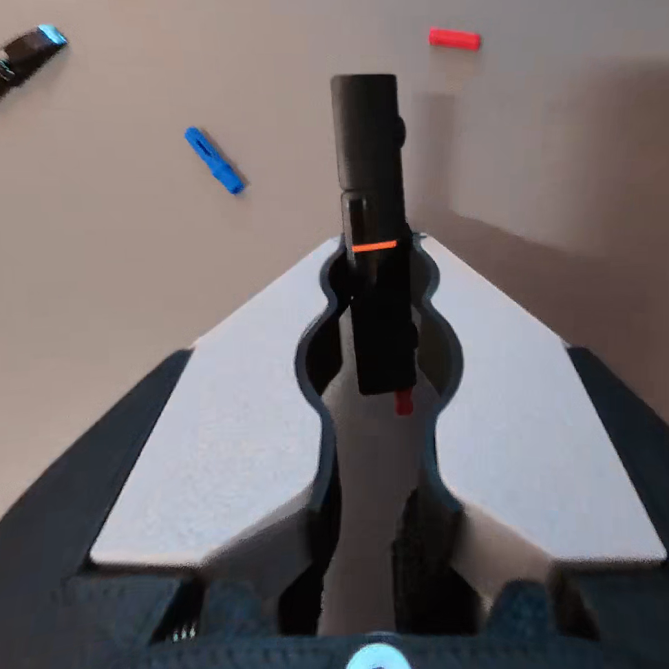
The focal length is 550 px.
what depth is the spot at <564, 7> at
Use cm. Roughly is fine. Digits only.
16
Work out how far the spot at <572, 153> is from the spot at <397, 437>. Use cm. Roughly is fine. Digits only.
10
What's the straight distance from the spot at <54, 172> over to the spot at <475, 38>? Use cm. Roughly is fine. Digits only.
14
